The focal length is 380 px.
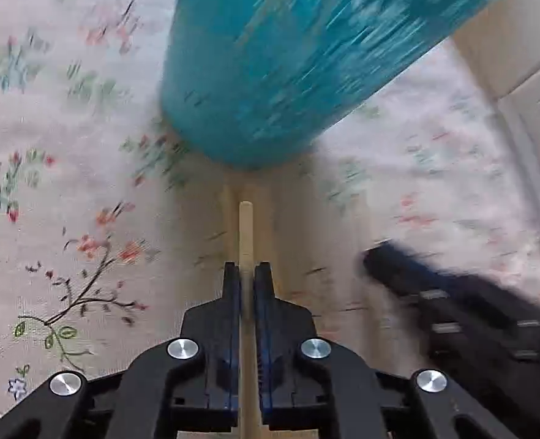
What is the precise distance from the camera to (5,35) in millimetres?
169

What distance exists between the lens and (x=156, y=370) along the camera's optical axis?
72 millimetres

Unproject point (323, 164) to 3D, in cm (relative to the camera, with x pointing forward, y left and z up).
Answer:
(24.4, -3.5, 3.6)

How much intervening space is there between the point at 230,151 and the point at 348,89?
3.05 inches

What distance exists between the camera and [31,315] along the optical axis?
0.14 metres

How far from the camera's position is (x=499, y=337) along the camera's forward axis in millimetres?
154

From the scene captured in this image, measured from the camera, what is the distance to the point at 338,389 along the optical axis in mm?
70

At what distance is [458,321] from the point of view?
163 mm

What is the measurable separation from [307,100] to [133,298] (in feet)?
0.39

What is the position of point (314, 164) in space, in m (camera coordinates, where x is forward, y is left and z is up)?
(0.240, -0.029, 0.035)

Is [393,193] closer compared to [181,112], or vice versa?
[181,112]

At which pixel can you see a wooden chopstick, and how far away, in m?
[246,227], 0.146 m

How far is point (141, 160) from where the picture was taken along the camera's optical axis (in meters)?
0.19

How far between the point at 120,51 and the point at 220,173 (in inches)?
3.99

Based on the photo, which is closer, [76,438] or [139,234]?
[76,438]

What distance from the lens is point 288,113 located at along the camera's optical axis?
161 mm

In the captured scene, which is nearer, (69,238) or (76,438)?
(76,438)

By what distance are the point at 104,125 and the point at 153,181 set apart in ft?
0.14
